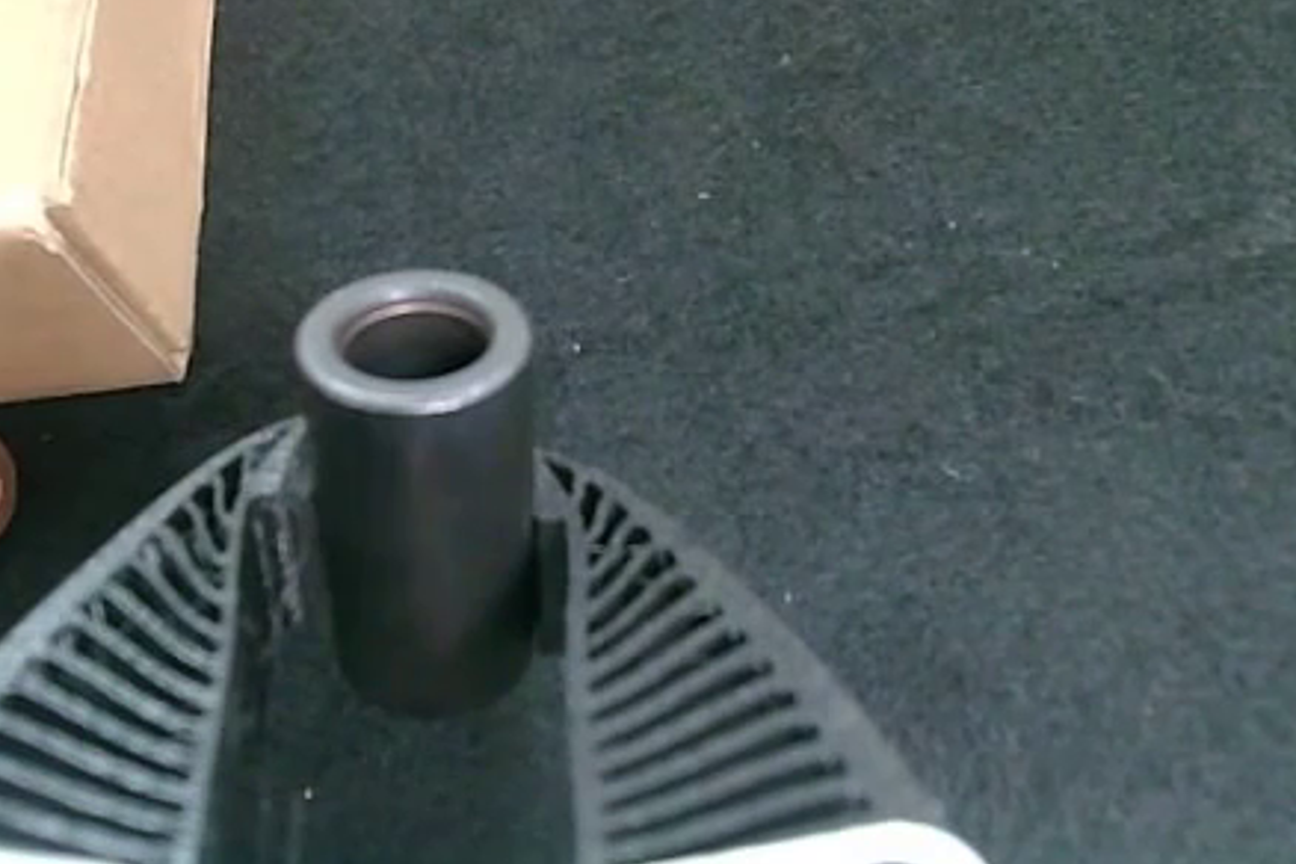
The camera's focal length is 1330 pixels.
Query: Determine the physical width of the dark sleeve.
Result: 1.8 cm.
